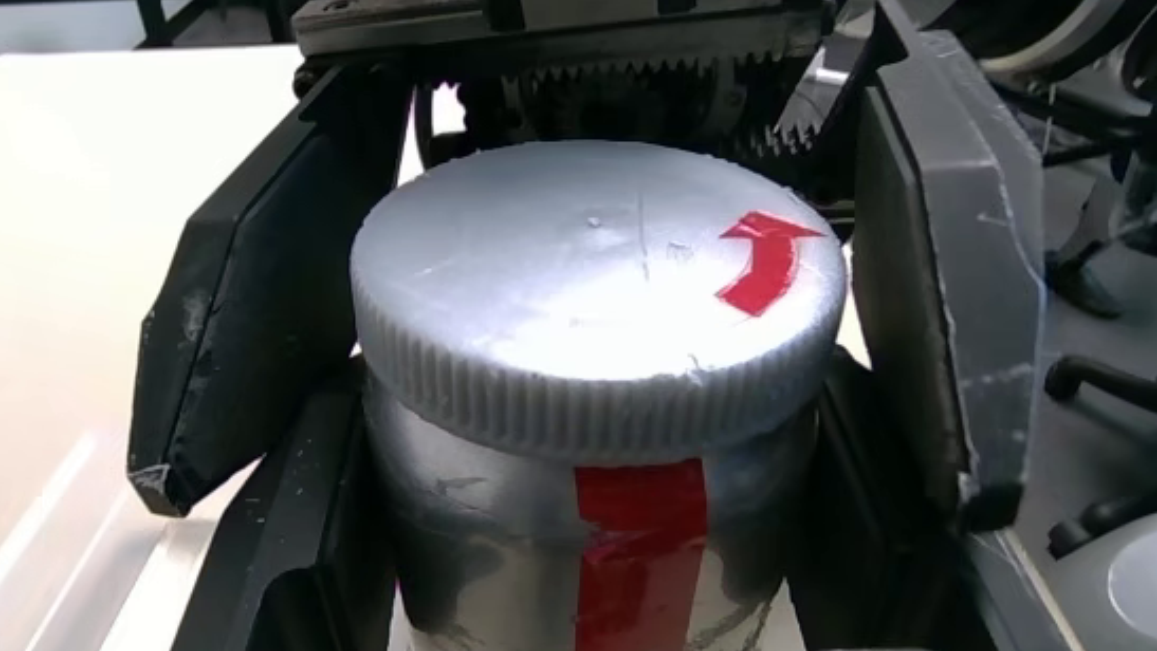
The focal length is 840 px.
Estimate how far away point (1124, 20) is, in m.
0.245
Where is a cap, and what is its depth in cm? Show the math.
Position in the image: (574, 301)
Edges: (356, 303), (842, 303)
Size in pixels = 842 - 356 = 486 px
True size: about 5.3 cm
Distance from the camera = focal length * true size / size in pixels = 840 * 5.3 / 486 = 9.2 cm
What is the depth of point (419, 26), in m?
0.133
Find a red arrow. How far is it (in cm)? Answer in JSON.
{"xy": [766, 280], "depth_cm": 9.1}
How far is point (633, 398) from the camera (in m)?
0.079
